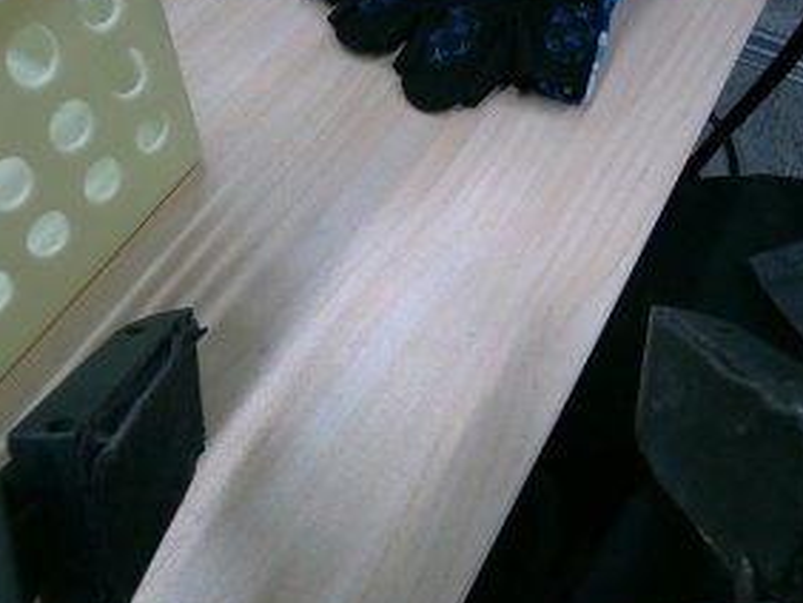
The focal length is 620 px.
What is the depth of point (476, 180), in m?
0.150
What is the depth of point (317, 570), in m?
0.109
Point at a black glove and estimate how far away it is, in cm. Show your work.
Pixel: (454, 24)
Edge pixels: (337, 35), (607, 35)
Span in the image = 607 - 337 = 270 px
Physical span ≈ 7.2 cm
Distance from the camera = focal length × physical span / span in the image = 620 × 7.2 / 270 = 16.5 cm
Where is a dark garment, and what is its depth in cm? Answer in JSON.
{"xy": [795, 311], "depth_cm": 22.4}
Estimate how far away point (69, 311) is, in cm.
13.4
